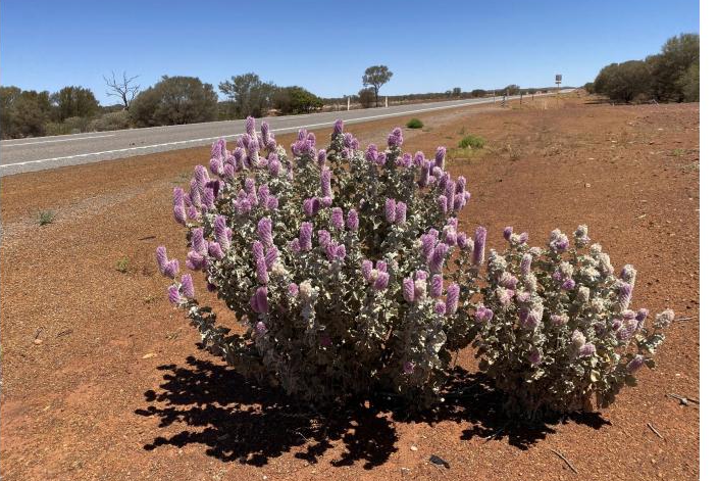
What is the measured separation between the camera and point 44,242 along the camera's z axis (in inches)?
222

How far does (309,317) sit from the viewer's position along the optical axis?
2033 millimetres

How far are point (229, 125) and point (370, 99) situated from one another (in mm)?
41395

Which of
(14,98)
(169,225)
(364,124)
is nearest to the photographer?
(169,225)

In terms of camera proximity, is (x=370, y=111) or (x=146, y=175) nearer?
(x=146, y=175)

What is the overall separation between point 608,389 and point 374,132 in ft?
55.2

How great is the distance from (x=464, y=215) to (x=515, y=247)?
12.8 feet

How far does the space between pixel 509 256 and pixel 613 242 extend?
297cm

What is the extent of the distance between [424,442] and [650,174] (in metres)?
7.23

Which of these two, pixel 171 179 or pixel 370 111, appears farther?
pixel 370 111

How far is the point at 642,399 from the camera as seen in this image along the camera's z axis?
2.76m

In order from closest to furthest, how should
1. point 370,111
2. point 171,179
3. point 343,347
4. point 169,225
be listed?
point 343,347
point 169,225
point 171,179
point 370,111

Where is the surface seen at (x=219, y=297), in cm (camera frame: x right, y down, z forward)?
(-72, 29, 245)

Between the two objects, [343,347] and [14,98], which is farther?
[14,98]

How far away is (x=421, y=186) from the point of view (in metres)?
2.82

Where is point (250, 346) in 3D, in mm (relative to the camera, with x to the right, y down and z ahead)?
(-627, 611, 2747)

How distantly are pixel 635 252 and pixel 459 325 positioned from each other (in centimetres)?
312

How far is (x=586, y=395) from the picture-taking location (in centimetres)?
258

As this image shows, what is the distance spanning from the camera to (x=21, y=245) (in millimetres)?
5527

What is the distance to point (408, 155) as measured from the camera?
2756 millimetres

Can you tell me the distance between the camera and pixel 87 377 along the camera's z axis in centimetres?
311

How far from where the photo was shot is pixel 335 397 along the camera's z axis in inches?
109

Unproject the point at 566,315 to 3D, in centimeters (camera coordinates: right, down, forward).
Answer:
(101, 36, 235)
